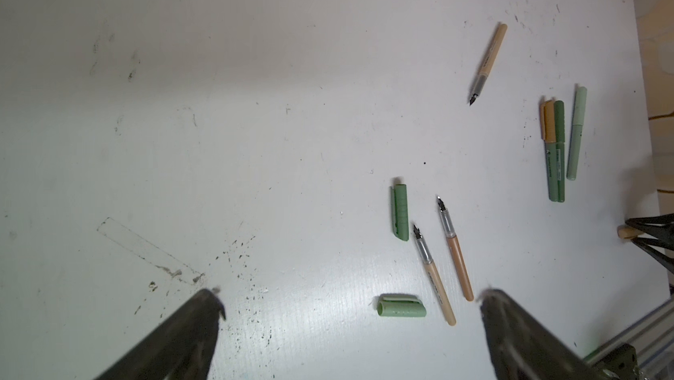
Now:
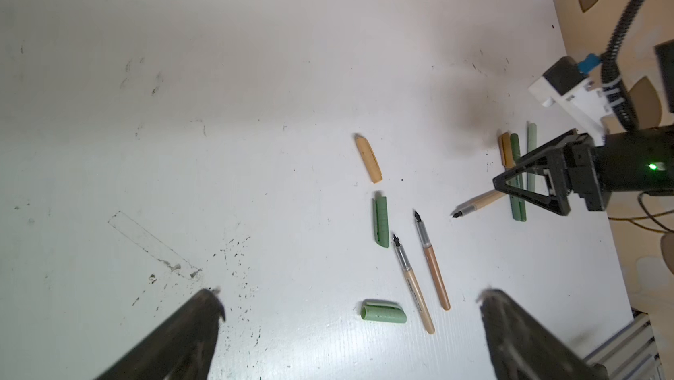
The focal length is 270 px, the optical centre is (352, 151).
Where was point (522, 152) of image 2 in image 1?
[566, 123]
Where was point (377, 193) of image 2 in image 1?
[396, 180]
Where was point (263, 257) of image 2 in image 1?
[270, 258]
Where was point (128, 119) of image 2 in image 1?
[104, 112]
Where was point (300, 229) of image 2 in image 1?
[310, 225]
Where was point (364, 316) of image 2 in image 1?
[380, 311]
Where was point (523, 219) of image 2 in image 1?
[561, 199]
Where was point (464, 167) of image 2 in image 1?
[496, 144]
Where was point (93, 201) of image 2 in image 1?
[76, 208]
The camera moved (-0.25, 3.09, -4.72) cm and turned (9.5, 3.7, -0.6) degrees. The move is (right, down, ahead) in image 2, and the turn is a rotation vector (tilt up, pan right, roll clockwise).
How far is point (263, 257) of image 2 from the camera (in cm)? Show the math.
In image 1: (270, 258)
Lens distortion: small, but non-square pixels can throw off triangulation
Estimated depth ≈ 27.7 cm
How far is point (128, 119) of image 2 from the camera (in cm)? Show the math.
In image 1: (104, 112)
Lens distortion: small
Corrected for the turn = (104, 112) rotated by (-9.5, -3.7, 0.6) degrees = (73, 153)
Shift in x = 73 − 128 = -55 px
Pixels from centre = 73 − 352 = -279 px
Depth = (focal length × move right − pixels from centre × move ahead) ÷ shift = (270 × (-0.25) − (-279) × (-4.72)) ÷ (-55) = (-67.5 − 1316.88) ÷ (-55) = -1384.38 ÷ (-55) = 25.2 cm
